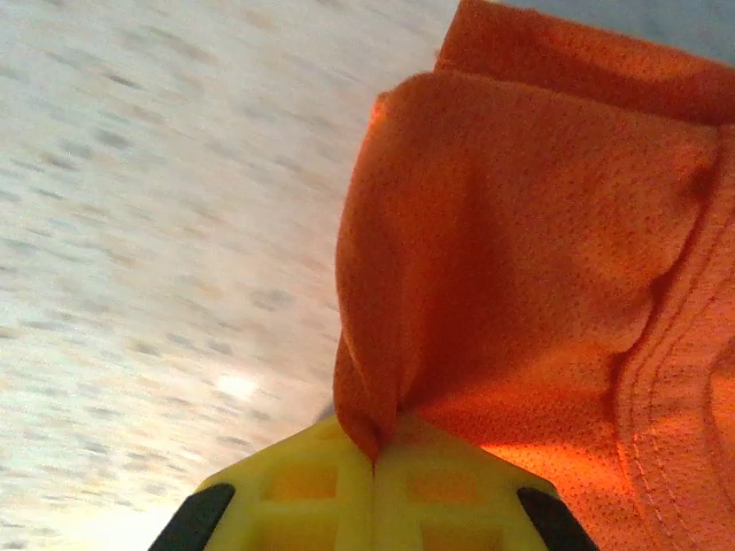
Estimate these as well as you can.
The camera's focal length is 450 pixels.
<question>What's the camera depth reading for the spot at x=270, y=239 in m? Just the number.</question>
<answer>0.096</answer>
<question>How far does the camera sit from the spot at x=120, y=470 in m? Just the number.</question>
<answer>0.114</answer>
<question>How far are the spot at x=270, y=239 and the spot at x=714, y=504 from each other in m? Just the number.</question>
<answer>0.121</answer>
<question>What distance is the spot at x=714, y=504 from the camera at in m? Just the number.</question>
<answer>0.105</answer>
